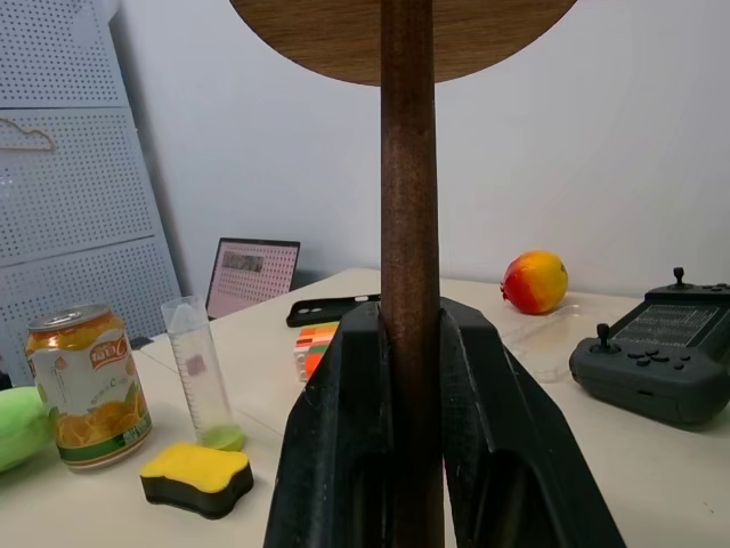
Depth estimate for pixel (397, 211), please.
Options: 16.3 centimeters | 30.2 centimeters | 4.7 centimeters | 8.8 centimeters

8.8 centimeters

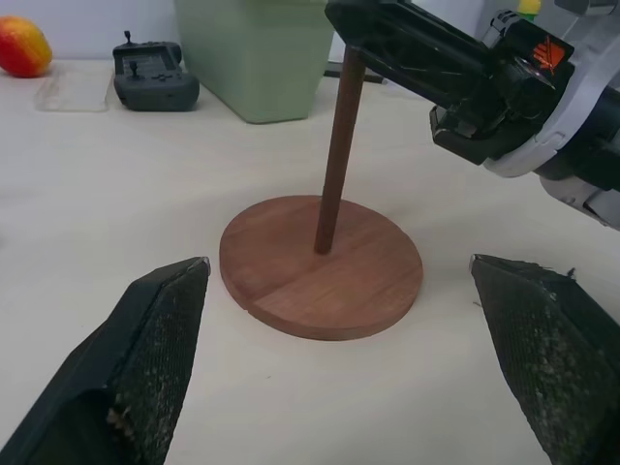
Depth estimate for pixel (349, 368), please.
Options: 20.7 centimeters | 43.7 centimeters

20.7 centimeters

